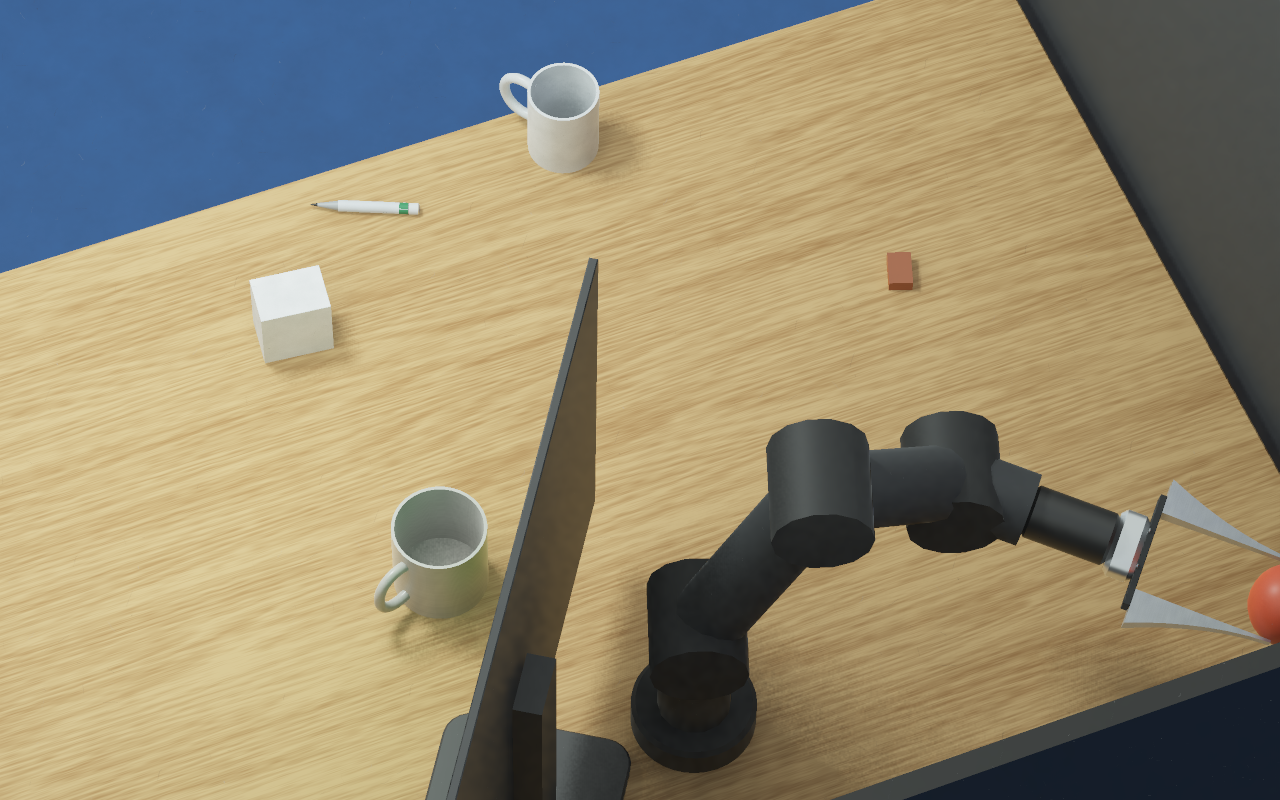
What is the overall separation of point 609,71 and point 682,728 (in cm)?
165.8

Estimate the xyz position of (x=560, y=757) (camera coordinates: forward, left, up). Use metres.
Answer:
(4.224, 0.070, -0.316)

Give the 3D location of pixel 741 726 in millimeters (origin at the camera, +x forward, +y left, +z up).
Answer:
(4215, -89, -288)

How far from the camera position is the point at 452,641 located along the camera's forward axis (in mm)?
4298

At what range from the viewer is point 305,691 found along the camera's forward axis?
426.8cm

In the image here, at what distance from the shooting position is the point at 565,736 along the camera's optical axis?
4.24 meters

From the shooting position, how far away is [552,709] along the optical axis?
13.157ft

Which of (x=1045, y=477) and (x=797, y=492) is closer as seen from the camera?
(x=797, y=492)

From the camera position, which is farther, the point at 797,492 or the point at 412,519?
the point at 412,519

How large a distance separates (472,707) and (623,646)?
572 mm

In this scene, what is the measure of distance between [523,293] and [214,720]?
0.53 meters

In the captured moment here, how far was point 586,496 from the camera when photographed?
165.95 inches

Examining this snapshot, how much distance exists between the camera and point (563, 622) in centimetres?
421.8

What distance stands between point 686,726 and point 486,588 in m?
0.25

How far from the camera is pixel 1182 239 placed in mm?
4532

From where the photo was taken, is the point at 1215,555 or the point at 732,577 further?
the point at 1215,555

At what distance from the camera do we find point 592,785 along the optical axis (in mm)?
4209
